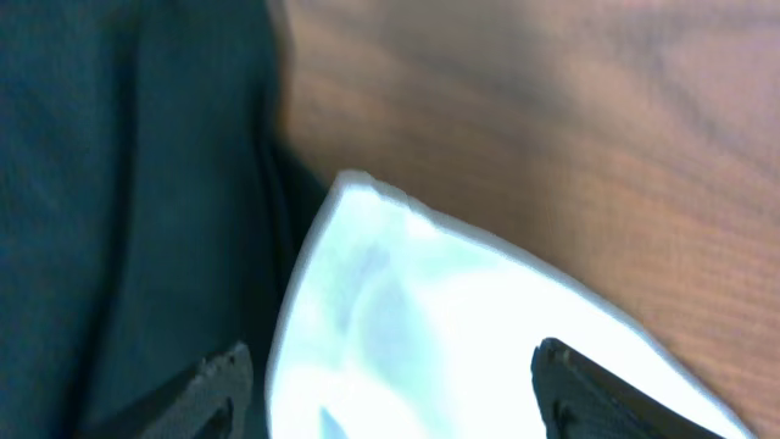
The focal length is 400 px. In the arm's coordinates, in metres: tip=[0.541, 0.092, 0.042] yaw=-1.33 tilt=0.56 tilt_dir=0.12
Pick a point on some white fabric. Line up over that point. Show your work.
White fabric: pixel (423, 306)
Going straight down, the gripper lands at: (380, 330)
Error right in the image ≈ 0.014 m
Error up in the image ≈ 0.008 m
Image right, in the arm's axes = (cos(yaw), sin(yaw)) = (cos(-1.33), sin(-1.33)) = (0.238, -0.971)
Image up, in the arm's axes = (-sin(yaw), cos(yaw)) = (0.971, 0.238)
Move = error right × image right + error up × image up = 0.014 × (0.238, -0.971) + 0.008 × (0.971, 0.238) = (0.011, -0.012) m
Target = tip + move = (0.541, 0.092) + (0.011, -0.012) = (0.552, 0.080) m
Distance to move = √(0.011² + (-0.012)²) = 0.016 m
Already lined up (within 0.02 m)? 0.016 < 0.02, so yes
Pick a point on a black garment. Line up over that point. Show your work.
Black garment: pixel (161, 200)
Going straight down, the gripper lands at: (380, 330)
Error right in the image ≈ -0.076 m
Error up in the image ≈ 0.043 m
Image right, in the arm's axes = (cos(yaw), sin(yaw)) = (cos(-1.33), sin(-1.33)) = (0.238, -0.971)
Image up, in the arm's axes = (-sin(yaw), cos(yaw)) = (0.971, 0.238)
Move = error right × image right + error up × image up = -0.076 × (0.238, -0.971) + 0.043 × (0.971, 0.238) = (0.024, 0.084) m
Target = tip + move = (0.541, 0.092) + (0.024, 0.084) = (0.565, 0.176) m
Distance to move = √(0.024² + 0.084²) = 0.087 m
Already lined up (within 0.02 m)? 0.087 ≥ 0.02, so no
